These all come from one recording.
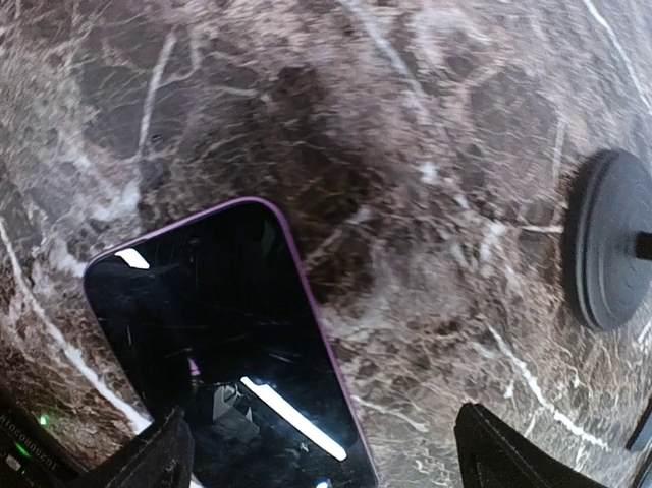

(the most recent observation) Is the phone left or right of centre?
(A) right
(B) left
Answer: (B)
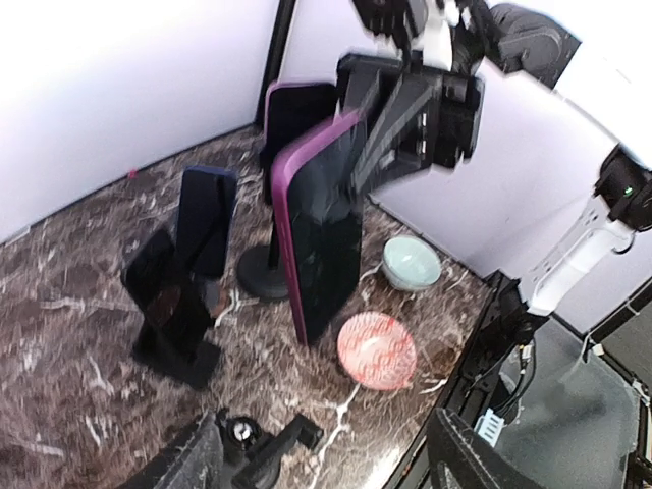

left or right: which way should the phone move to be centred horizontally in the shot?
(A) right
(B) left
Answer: (A)
